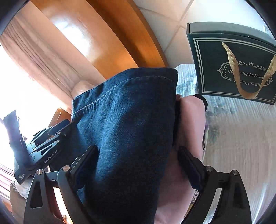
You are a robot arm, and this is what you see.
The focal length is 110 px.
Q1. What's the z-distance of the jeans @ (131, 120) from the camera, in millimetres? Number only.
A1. 85

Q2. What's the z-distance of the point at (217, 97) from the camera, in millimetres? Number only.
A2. 201

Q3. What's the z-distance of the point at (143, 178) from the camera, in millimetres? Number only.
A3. 68

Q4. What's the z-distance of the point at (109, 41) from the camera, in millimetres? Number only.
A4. 434

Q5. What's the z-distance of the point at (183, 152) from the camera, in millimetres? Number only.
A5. 86

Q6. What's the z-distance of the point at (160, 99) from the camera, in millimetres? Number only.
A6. 86

